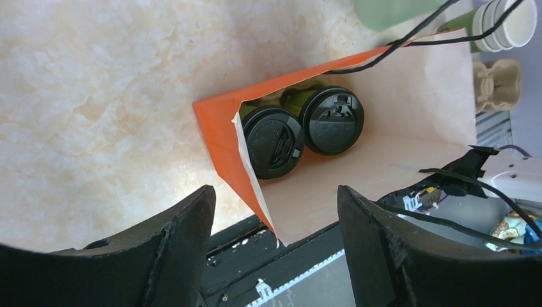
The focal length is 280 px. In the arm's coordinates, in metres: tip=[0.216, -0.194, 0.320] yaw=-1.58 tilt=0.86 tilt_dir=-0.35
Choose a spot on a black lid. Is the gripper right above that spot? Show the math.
Black lid: at (271, 127)
Going straight down, the gripper lands at: (246, 174)
Gap right in the image ≈ 0.059 m
Gap up in the image ≈ 0.038 m
Image right, in the arm's axes = (cos(yaw), sin(yaw)) = (cos(-1.58), sin(-1.58)) = (-0.009, -1.000)
Image up, in the arm's axes = (-sin(yaw), cos(yaw)) = (1.000, -0.009)
Move = gap right * image right + gap up * image up = 0.059 * (-0.009, -1.000) + 0.038 * (1.000, -0.009) = (0.037, -0.059) m
Target = tip + move = (0.216, -0.194) + (0.037, -0.059) = (0.253, -0.253) m
Length of the move = sqrt(0.037^2 + (-0.059)^2) = 0.070 m
Lined up (within 0.02 m)? 0.070 >= 0.02, so no
